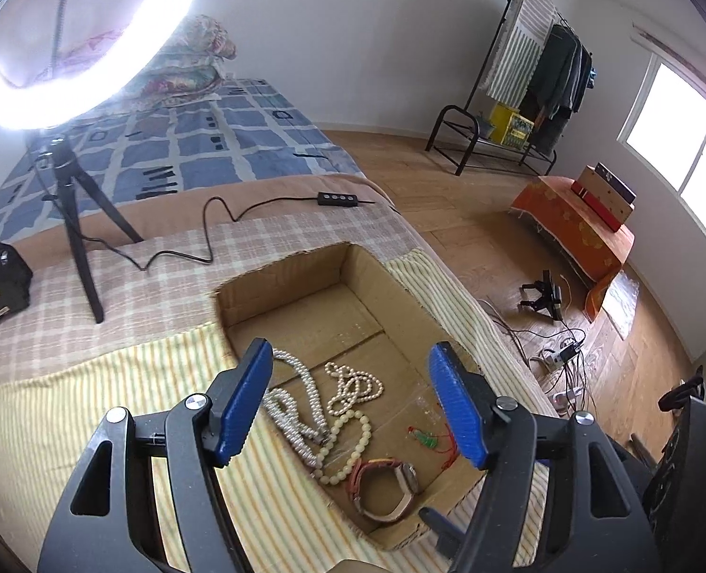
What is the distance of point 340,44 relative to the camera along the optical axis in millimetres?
1140

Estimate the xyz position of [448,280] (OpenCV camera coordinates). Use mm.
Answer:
(138, -8, 405)

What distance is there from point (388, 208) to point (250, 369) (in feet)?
1.42

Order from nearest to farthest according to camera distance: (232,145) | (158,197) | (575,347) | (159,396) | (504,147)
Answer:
(159,396)
(158,197)
(232,145)
(575,347)
(504,147)

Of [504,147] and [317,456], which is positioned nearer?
[317,456]

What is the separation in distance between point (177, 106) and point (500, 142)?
1916mm

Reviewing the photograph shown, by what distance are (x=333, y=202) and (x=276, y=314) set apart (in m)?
0.24

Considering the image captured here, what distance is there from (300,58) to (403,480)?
1645 millimetres

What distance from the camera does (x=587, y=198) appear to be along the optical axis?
1243 millimetres

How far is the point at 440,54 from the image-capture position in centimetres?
137.5

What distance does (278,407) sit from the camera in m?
0.22

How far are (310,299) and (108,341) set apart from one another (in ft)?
0.77

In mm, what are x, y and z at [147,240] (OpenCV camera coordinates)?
(-276, -57, 317)

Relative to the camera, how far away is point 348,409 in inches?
9.92

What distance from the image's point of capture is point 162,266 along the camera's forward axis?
0.988 ft

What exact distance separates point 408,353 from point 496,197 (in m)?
1.64

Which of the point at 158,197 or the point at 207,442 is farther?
the point at 158,197

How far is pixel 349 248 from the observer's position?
31.6 cm

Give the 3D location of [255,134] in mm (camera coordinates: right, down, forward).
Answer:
(-247, -382, 633)

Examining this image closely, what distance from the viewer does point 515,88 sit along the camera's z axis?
1.36 metres

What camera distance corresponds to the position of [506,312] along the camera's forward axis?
0.91m

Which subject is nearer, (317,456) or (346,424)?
(317,456)

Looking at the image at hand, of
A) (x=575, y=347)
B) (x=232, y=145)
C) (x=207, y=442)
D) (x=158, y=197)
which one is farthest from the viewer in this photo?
(x=575, y=347)
